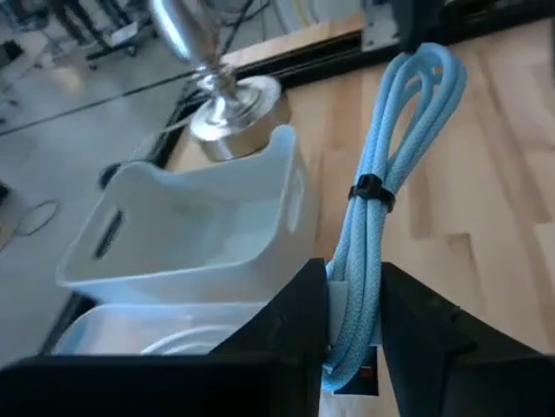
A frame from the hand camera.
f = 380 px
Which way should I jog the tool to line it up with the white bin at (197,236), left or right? My answer: left.
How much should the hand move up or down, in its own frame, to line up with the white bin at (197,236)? The gripper should go 10.1cm down.
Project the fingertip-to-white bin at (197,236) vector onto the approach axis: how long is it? 25.7cm.
